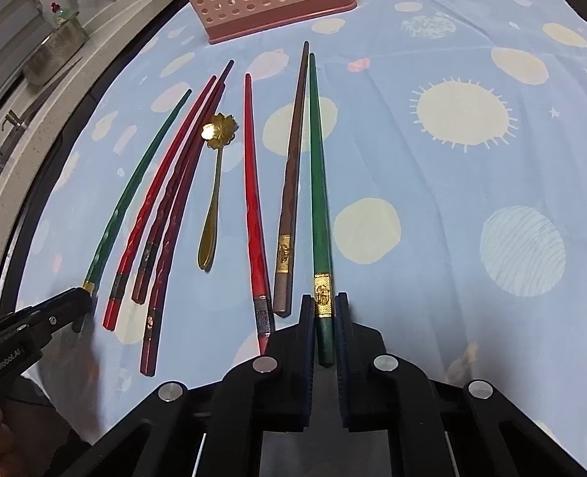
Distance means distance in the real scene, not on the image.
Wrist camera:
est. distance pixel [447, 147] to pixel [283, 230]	10 centimetres
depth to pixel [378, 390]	7 centimetres
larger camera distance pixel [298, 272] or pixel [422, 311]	pixel [298, 272]
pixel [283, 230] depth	16 centimetres
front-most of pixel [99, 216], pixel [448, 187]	pixel [448, 187]
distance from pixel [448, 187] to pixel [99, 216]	27 centimetres
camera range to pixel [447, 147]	15 centimetres
